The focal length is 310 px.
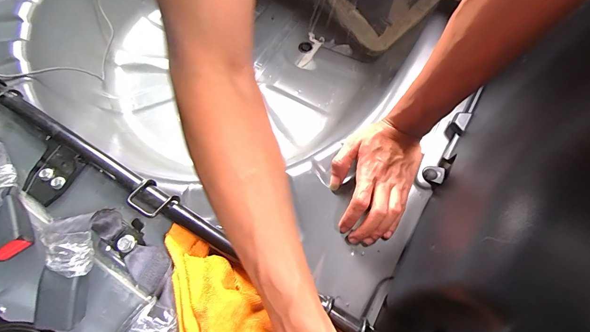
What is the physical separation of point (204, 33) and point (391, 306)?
1.141ft

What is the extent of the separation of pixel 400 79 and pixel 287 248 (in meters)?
0.379

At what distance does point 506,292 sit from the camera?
24.6cm

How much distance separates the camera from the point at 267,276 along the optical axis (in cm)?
26.9

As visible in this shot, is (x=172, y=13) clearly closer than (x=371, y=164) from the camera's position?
Yes

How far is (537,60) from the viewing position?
0.331 meters

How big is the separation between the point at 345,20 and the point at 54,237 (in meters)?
0.739

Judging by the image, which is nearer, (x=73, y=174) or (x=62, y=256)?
(x=62, y=256)

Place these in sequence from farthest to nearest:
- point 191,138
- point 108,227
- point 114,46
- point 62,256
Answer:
1. point 114,46
2. point 108,227
3. point 62,256
4. point 191,138

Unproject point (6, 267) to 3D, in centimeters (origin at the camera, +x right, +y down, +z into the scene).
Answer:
(-40.0, 14.0, 39.7)

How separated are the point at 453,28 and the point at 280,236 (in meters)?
0.257

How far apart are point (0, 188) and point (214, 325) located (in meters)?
0.357

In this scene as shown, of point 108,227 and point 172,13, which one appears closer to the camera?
point 172,13

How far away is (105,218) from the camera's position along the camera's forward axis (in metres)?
0.384

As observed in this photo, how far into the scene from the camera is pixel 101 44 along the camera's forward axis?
64.8 cm

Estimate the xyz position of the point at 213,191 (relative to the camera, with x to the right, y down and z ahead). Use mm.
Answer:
(-66, 21, 244)

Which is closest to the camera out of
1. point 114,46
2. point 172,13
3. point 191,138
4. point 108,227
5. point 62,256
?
point 172,13

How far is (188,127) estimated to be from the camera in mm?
237

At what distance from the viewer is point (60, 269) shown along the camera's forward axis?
1.120 feet

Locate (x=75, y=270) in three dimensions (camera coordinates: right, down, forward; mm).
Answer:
(-259, 124, 344)

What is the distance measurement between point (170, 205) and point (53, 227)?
5.27 inches

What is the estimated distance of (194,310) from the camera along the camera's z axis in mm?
353

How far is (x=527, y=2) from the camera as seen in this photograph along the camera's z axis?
0.244 metres
